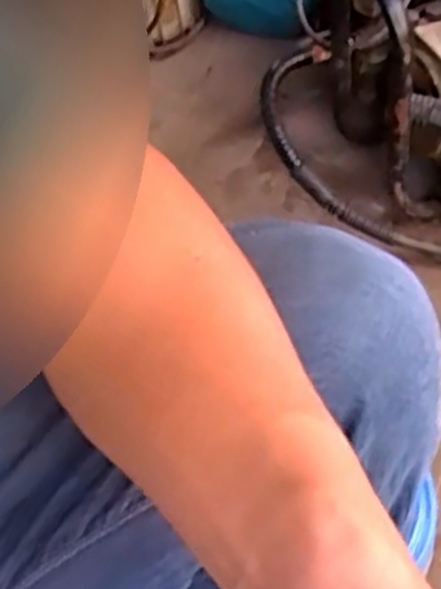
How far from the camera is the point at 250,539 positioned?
0.224 metres

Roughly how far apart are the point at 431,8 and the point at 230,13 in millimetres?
309

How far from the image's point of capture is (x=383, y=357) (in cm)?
34.5

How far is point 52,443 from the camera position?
0.364 m

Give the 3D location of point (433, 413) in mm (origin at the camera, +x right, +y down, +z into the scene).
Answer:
(95, 52, 377)

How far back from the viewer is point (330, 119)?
981 millimetres

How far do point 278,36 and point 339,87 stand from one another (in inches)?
7.59

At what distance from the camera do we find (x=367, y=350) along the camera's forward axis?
0.341 metres

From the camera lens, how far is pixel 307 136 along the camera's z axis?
1.020 metres

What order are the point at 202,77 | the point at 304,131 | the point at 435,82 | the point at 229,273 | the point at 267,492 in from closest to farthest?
the point at 267,492, the point at 229,273, the point at 435,82, the point at 304,131, the point at 202,77

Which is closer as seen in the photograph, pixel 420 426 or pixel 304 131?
pixel 420 426

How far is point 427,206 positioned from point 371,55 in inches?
7.22

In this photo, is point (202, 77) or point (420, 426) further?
point (202, 77)

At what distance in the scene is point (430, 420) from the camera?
14.81 inches

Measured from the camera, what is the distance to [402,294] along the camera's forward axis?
358 mm

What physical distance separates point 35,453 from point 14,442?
0.48 inches

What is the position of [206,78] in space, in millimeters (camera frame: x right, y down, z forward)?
(-20, -300, 1144)

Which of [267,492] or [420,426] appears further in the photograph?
[420,426]

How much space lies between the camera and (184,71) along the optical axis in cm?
117.7

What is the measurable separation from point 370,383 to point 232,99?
82.4cm

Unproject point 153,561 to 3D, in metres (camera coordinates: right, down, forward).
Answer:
(-0.027, 0.109, 0.364)

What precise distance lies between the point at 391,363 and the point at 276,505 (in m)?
0.140

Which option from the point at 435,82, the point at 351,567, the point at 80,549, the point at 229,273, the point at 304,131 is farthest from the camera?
the point at 304,131
